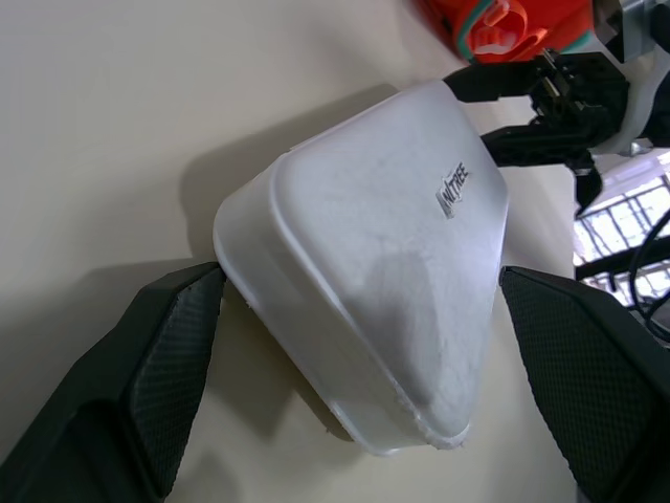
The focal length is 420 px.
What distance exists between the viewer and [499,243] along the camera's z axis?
0.561 feet

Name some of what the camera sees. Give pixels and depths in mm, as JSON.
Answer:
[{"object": "white box", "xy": [366, 262], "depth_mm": 94}]

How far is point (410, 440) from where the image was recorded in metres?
0.09

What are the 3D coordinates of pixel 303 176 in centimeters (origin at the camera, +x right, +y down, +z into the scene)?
(-0.7, -1.7, 8.9)

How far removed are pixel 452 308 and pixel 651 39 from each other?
0.20m

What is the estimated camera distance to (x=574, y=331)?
0.07 m

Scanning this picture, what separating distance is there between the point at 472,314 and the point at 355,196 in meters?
0.05

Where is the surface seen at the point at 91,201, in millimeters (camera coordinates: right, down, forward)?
(-53, -11, 89)

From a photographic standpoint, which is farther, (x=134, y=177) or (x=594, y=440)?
(x=134, y=177)

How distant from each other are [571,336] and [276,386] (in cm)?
6.8

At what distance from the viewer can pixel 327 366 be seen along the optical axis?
0.09m

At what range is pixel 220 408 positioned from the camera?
0.303ft

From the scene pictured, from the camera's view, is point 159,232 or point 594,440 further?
point 159,232

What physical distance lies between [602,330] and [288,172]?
2.54 inches

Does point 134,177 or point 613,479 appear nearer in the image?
point 613,479

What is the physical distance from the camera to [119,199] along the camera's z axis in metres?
0.09

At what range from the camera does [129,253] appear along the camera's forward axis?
3.60 inches

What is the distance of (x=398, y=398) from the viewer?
90 millimetres
